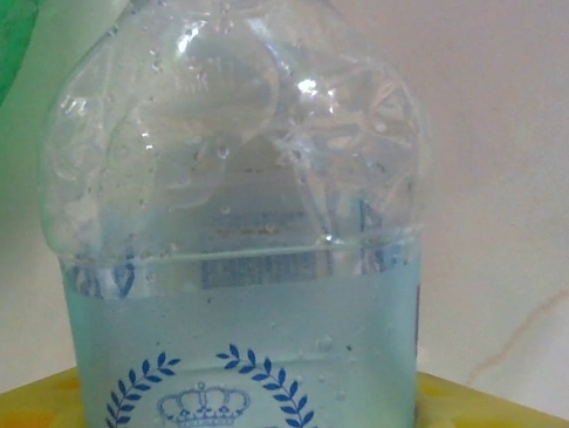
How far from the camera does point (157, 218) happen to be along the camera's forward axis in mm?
56

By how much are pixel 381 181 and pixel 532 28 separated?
0.087 m

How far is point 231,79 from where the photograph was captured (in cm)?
6.1

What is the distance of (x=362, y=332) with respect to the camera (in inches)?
2.41

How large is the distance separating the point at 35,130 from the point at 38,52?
1.9 cm

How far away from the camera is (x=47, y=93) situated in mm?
109

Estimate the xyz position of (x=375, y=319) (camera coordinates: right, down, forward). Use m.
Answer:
(0.012, 0.014, 0.062)

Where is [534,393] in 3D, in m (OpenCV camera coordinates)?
(0.077, 0.056, 0.146)

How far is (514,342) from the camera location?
0.464 feet

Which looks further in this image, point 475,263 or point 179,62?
point 475,263

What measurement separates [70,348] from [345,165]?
0.101 metres

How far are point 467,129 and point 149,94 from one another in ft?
0.306

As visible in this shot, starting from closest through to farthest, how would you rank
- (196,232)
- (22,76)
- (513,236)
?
(196,232) → (22,76) → (513,236)

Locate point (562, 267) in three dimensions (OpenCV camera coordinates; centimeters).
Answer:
(8.0, 1.6, 13.8)

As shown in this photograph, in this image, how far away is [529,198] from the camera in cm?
13.3

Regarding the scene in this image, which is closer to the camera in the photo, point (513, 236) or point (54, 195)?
point (54, 195)

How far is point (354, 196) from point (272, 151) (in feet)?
0.042

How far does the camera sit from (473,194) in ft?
0.426

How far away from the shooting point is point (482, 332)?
0.139m

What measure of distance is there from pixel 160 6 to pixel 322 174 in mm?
34

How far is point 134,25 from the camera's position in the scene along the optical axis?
6.7 centimetres

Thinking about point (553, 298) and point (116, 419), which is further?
point (553, 298)

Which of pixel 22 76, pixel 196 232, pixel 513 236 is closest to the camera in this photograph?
pixel 196 232
